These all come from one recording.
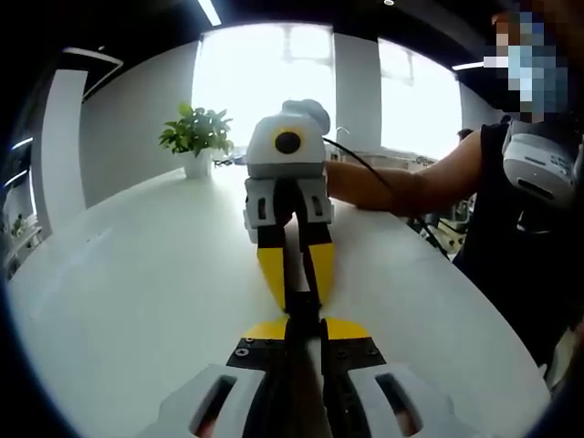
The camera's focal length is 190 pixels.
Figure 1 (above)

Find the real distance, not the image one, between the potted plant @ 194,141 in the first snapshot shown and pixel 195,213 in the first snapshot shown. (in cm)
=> around 51.6 centimeters
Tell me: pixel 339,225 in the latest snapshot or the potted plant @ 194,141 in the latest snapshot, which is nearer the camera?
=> pixel 339,225 in the latest snapshot
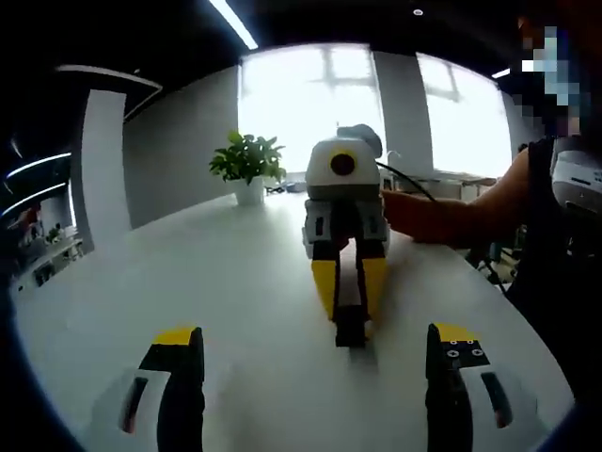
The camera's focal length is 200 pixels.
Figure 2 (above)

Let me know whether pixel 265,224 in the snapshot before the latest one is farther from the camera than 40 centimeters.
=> nope
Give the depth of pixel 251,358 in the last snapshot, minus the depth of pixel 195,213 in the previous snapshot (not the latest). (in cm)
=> -20.4 centimeters
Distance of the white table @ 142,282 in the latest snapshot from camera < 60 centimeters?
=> yep
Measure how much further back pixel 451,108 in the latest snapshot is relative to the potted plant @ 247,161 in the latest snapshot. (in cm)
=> around 83.2 centimeters
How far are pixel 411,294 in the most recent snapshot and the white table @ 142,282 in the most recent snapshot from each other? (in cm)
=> around 40.7 centimeters
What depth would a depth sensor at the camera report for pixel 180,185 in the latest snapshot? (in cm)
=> around 225.8 centimeters
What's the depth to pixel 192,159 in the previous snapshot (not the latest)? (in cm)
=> around 73.2 centimeters
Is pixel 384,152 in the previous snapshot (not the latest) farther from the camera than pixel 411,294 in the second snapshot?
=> yep
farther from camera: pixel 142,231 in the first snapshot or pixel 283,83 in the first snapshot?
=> pixel 283,83 in the first snapshot
